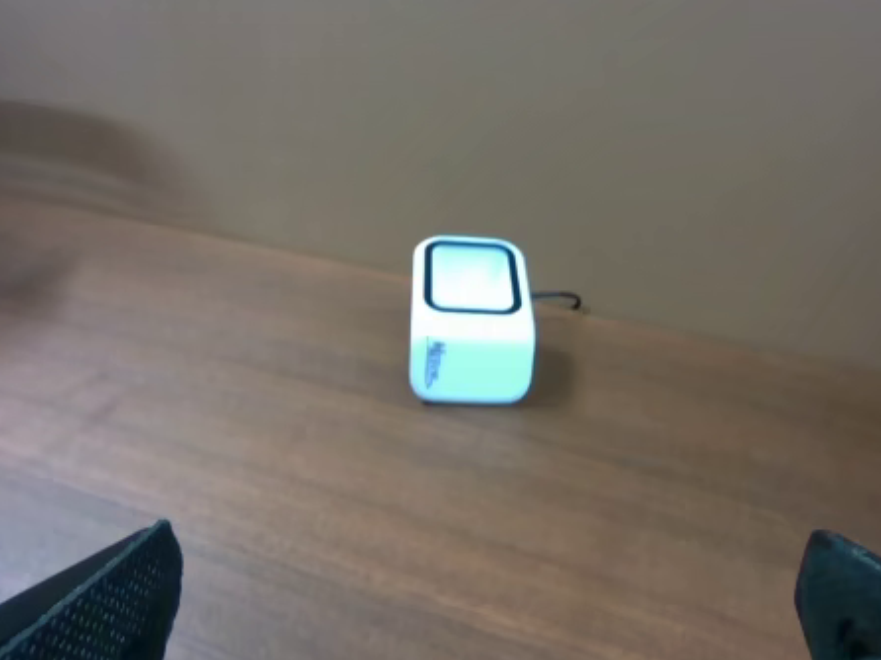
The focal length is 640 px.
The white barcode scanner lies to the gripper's left.
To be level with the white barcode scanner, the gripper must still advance 333 millimetres.
